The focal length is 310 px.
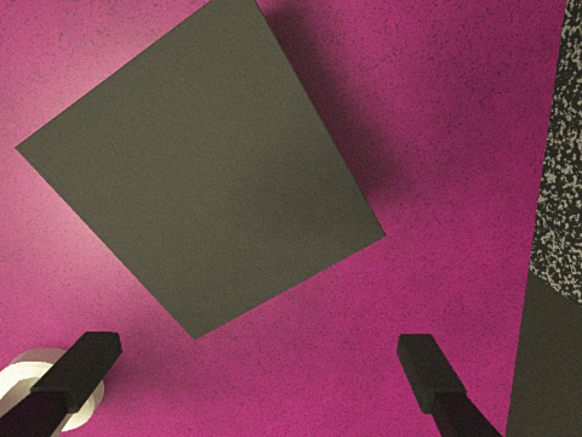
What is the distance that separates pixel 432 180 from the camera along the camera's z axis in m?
0.247

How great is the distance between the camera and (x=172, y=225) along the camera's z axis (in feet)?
0.608

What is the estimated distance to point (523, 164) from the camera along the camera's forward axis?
243 millimetres

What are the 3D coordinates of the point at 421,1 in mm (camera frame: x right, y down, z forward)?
(87, -144, 205)

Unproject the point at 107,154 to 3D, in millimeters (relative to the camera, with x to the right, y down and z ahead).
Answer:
(-99, -34, 171)

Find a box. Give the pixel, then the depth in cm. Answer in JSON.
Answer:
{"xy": [207, 169], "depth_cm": 17.4}

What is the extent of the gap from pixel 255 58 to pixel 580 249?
25.42 inches

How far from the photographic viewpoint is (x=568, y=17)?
1.595 ft

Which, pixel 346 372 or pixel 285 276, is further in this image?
pixel 346 372

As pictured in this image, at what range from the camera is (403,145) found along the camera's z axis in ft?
0.780

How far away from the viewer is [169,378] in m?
0.318

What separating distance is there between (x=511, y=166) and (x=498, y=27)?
0.102 m

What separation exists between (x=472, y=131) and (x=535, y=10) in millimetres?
84

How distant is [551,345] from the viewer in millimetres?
1319

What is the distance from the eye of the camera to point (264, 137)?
168 mm

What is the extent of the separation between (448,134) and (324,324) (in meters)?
0.197
